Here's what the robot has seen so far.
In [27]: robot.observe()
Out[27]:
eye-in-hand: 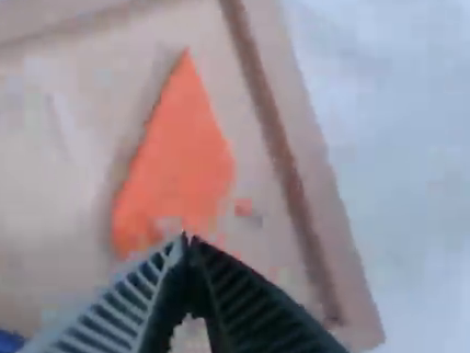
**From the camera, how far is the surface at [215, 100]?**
About 0.138 m from the camera.

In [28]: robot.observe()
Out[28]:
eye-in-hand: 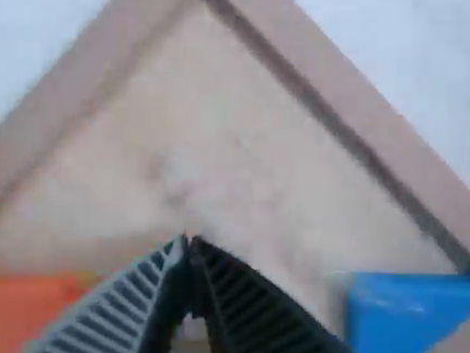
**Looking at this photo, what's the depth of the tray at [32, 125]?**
I'd say 0.121 m.

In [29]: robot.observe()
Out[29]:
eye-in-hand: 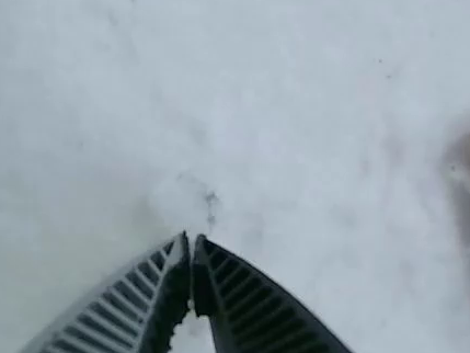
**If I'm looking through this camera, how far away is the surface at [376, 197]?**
I'd estimate 0.129 m.

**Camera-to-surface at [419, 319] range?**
I'd say 0.133 m.

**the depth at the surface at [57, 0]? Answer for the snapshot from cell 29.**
That's 0.126 m.

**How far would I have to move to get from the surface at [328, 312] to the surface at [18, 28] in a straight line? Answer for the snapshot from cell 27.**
Somewhere around 0.115 m.

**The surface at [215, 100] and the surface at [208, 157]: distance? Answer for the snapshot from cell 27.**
About 0.016 m apart.

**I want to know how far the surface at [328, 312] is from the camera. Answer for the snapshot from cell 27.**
It's roughly 0.147 m from the lens.

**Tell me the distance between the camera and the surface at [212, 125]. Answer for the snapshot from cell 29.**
Depth: 0.129 m.

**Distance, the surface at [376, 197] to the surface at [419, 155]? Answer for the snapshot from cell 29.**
About 0.015 m, straight-line.

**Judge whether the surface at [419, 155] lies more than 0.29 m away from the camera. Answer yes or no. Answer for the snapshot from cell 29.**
No

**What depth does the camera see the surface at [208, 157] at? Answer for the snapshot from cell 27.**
0.138 m, roughly.

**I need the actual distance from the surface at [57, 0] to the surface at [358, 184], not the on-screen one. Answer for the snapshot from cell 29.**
About 0.091 m apart.

